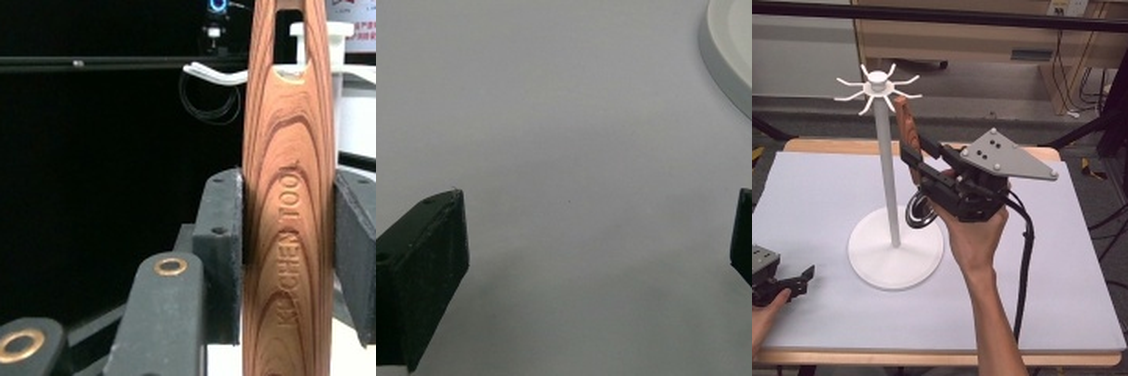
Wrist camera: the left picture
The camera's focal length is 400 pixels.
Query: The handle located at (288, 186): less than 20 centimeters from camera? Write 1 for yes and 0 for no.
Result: 1
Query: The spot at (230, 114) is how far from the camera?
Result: 161 centimeters.
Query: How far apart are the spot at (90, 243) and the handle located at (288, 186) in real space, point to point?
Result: 139 centimeters.
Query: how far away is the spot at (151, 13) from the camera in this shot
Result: 132 centimeters.
